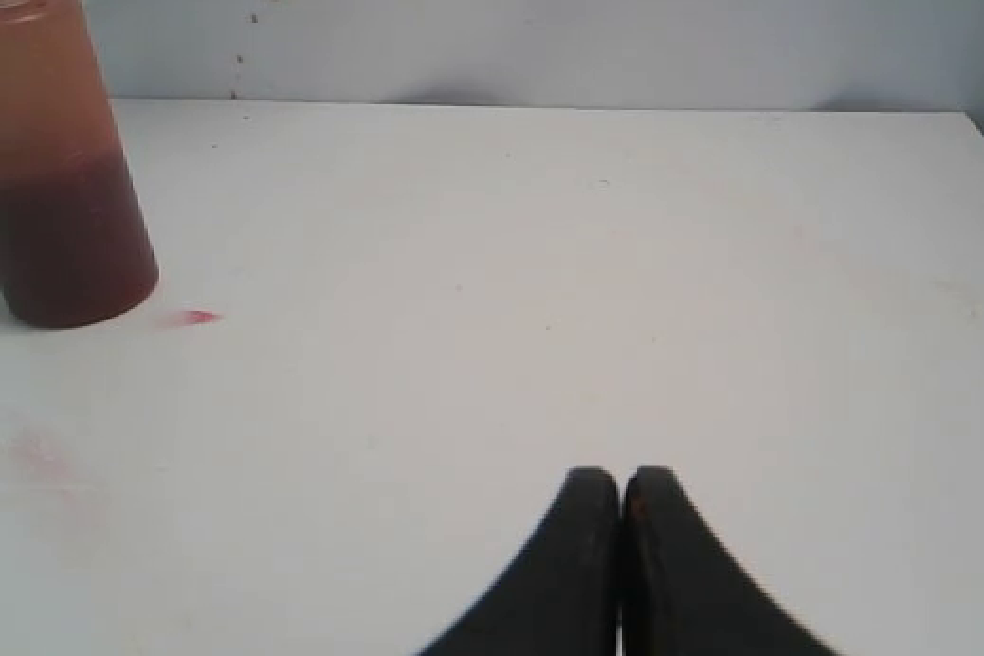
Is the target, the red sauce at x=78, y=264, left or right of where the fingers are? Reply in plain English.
I'm going with left.
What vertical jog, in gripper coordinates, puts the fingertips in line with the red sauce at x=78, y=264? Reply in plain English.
It's 6 cm down.
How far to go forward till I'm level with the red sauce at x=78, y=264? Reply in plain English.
About 33 cm.
